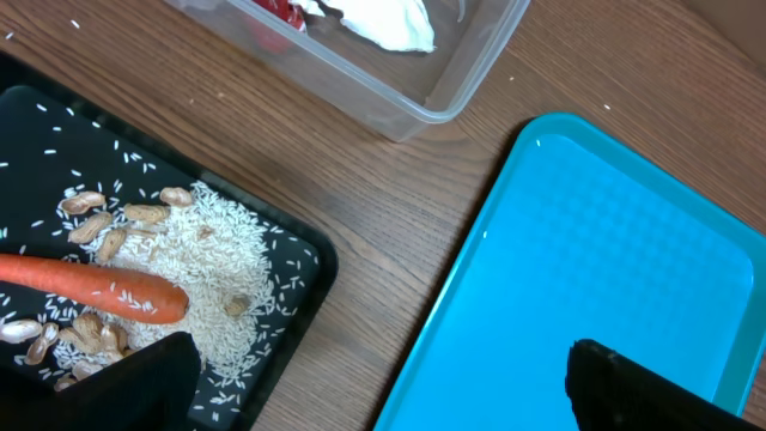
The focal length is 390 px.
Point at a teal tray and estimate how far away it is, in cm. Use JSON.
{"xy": [605, 258], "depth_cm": 35.0}
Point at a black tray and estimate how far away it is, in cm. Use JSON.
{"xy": [28, 89], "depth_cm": 26.8}
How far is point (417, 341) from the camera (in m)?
0.303
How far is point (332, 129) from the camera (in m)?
0.311
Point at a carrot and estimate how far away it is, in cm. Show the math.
Position in the image: (102, 287)
Edge pixels: (87, 304), (97, 267)
Size in the image = √((97 − 87)² + (304 − 267)²) = 38 px
True size ≈ 2.4 cm
Distance = focal length × true size ÷ size in the image = 390 × 2.4 ÷ 38 = 24.6 cm
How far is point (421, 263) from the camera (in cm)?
31.8
